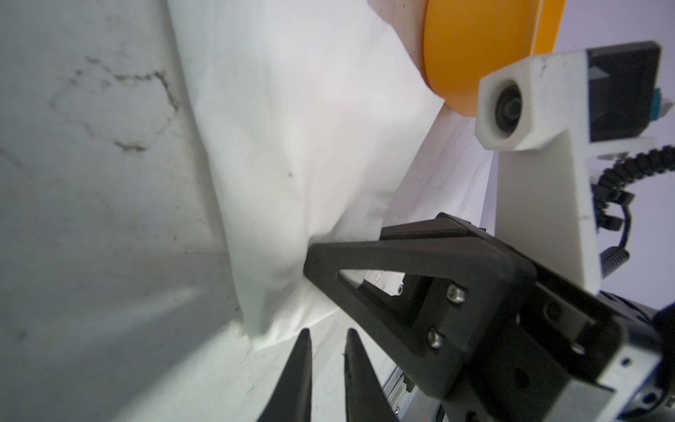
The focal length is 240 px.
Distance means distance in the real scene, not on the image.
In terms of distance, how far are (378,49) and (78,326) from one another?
13.1 cm

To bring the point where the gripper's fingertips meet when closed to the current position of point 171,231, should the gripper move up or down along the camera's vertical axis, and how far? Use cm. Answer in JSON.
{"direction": "up", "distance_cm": 4.4}

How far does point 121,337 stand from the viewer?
0.072 m

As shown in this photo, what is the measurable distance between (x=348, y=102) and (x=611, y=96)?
9.2 cm

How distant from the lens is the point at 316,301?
12.7cm

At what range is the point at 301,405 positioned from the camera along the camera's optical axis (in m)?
0.060

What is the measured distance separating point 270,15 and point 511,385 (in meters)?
0.142

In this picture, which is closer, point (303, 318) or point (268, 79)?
point (268, 79)

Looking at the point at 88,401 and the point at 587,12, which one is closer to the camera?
the point at 88,401

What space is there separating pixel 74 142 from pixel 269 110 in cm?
4.8

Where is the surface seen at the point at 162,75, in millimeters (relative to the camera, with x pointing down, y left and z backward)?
(-33, 45, -64)

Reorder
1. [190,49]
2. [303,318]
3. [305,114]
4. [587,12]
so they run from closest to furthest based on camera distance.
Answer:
[190,49]
[305,114]
[303,318]
[587,12]

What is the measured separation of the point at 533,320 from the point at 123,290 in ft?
0.463

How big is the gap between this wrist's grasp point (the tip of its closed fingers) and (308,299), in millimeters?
31

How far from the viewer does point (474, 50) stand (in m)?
0.144

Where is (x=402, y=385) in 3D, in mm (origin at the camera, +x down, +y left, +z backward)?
(212, -91, -301)

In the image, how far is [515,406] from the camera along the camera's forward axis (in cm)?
8.4

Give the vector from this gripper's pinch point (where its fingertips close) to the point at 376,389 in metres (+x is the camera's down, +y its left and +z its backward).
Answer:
(-0.005, -0.013, 0.030)

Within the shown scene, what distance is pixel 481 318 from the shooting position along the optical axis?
90 millimetres

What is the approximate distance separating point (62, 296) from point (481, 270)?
12.8cm

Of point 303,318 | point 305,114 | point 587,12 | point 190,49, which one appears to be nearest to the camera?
point 190,49

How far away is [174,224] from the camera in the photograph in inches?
2.96

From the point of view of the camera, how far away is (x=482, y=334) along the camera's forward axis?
92mm

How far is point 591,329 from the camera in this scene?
0.075 metres

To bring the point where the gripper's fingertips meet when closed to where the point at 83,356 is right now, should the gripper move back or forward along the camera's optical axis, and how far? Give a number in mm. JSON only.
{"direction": "back", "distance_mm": 28}

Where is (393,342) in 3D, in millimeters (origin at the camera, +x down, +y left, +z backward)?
(55, -27, -104)
